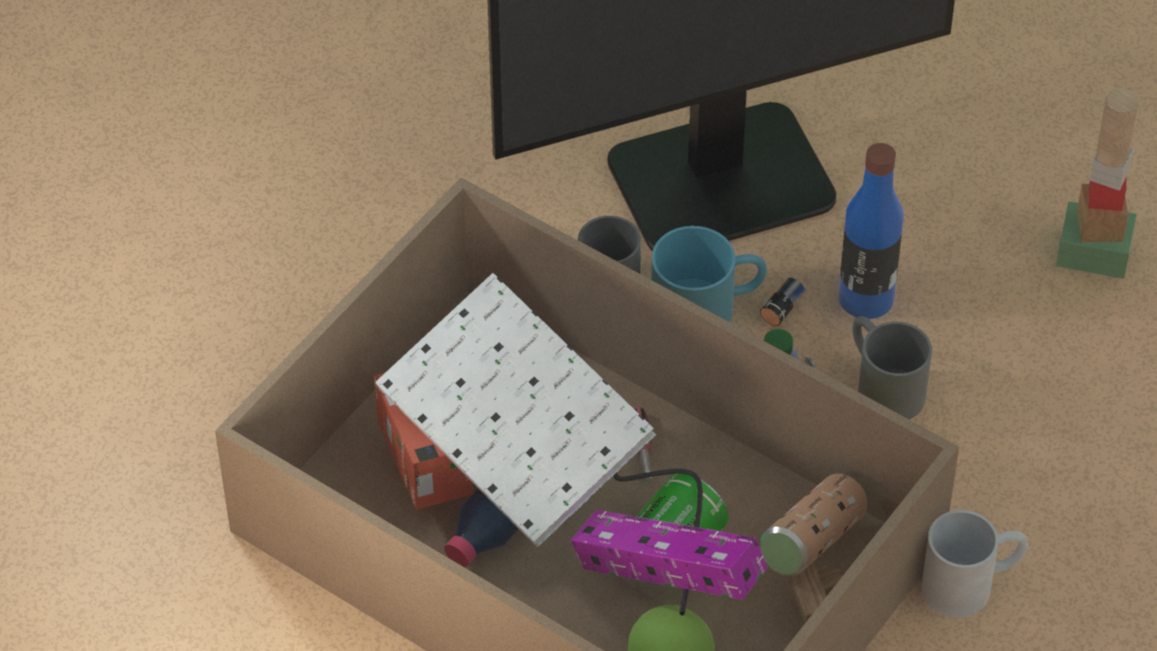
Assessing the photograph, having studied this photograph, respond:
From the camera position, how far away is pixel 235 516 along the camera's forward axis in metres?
3.28

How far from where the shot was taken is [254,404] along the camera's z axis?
3197mm

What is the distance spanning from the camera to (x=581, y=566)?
3.28 meters

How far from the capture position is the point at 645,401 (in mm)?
3405

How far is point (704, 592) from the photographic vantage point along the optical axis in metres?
3.26

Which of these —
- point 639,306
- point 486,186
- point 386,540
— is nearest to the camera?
point 386,540

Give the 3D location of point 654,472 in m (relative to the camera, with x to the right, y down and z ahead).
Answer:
(0.075, 0.146, 3.246)

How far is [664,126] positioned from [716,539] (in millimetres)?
700

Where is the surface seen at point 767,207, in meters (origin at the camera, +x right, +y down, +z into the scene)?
(0.206, -0.128, 3.561)

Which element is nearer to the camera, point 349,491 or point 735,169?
point 349,491

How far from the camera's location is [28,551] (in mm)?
3294

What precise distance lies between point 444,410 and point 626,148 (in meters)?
0.52

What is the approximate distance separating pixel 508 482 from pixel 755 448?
1.004 feet

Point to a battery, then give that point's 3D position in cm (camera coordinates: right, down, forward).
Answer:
(783, 301), at (21.6, -2.5, 346.0)

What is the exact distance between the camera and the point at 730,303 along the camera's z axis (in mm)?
3447

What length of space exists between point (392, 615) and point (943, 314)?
697 mm

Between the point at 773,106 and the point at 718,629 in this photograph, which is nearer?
the point at 718,629

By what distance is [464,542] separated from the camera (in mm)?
3242

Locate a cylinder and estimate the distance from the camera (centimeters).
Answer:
(1116,127), 335.3 centimeters
